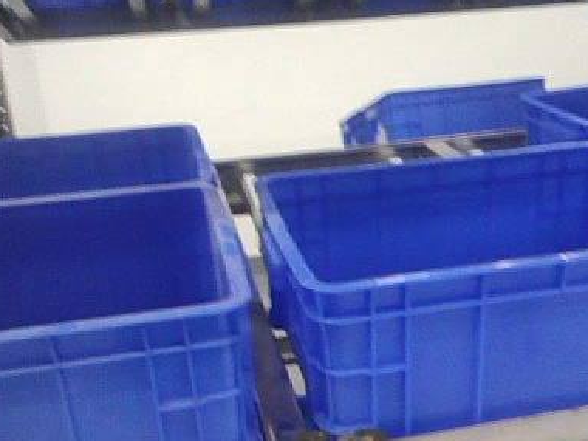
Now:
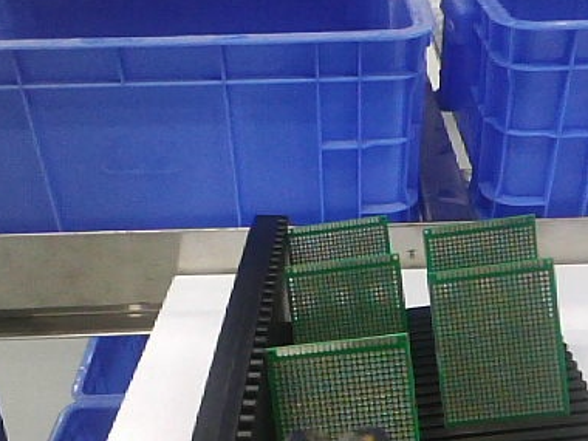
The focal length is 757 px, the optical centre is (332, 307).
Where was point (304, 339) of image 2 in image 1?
out of view
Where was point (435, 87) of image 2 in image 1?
[268, 307]
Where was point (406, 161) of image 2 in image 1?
[242, 408]
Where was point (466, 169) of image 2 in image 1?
[302, 394]
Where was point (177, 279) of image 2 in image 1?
out of view
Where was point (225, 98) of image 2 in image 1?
[59, 379]
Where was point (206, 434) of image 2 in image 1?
out of view
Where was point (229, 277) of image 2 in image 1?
out of view
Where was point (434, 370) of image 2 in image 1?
out of view
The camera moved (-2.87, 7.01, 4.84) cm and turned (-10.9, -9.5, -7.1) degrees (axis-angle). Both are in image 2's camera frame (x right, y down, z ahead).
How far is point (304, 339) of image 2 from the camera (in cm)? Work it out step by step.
In image 1: out of view, so can't triangulate
Depth ≈ 39.0 cm
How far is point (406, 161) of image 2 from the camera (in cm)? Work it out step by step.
In image 1: (242, 408)
Lens distortion: small
Corrected for the turn = (242, 408) rotated by (10.9, 9.5, 7.1) degrees = (365, 259)
Disparity in y = 259 − 161 = 98 px
Pixels from centre = 259 − 307 = -48 px
Depth = (focal length × move down − pixels from centre × move ahead) ÷ disparity = (757 × 7.01 − (-48) × 4.84) ÷ 98 = (5306.57 − (-232.32)) ÷ 98 = 5538.89 ÷ 98 = 56.5 cm
